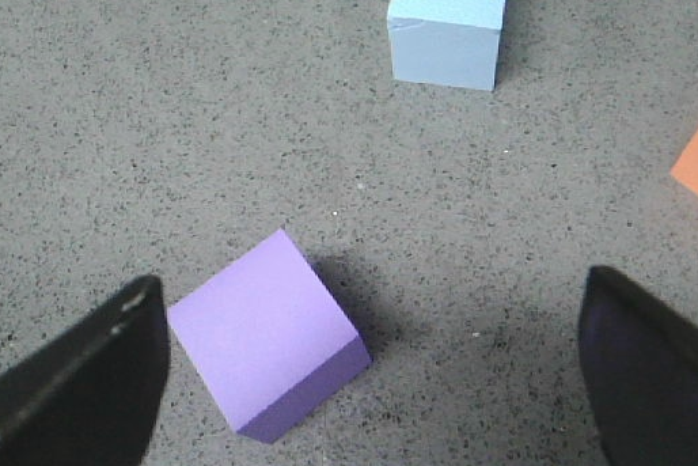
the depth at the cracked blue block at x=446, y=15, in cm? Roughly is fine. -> approx. 35 centimeters
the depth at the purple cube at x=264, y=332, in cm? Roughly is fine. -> approx. 28 centimeters
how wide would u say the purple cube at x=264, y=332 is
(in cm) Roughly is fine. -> approx. 6 centimeters
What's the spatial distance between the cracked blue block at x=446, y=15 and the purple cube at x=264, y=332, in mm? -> approx. 182 millimeters
